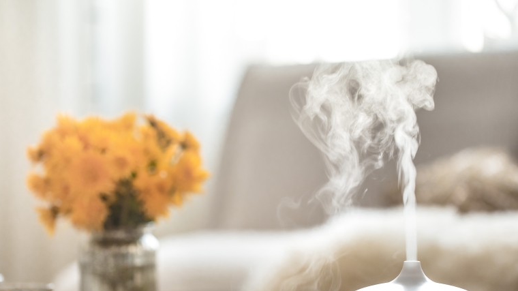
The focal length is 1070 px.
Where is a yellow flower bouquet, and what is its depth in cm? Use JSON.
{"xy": [113, 171], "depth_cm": 110.9}
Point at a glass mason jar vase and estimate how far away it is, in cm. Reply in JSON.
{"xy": [119, 287], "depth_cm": 114.4}
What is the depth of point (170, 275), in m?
1.556
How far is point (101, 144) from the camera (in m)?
1.120
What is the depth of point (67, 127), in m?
1.133
